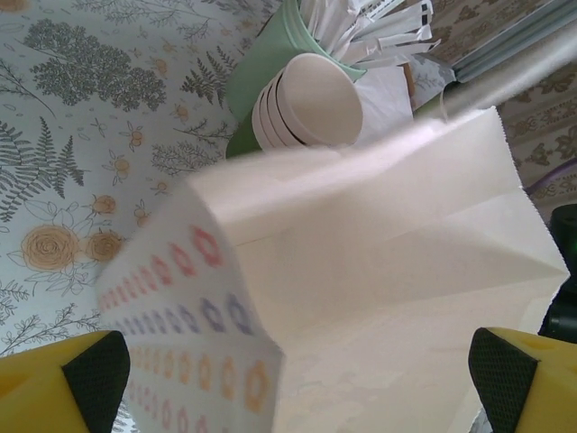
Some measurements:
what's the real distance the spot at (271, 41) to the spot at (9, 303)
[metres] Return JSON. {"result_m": 0.325}
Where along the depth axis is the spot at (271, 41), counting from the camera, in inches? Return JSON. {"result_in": 13.7}
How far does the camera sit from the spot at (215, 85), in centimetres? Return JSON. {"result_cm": 43.0}
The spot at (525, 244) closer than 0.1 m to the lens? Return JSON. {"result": false}
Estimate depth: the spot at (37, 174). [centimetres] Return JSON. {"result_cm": 30.6}
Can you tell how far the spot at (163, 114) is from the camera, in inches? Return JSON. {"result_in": 15.1}
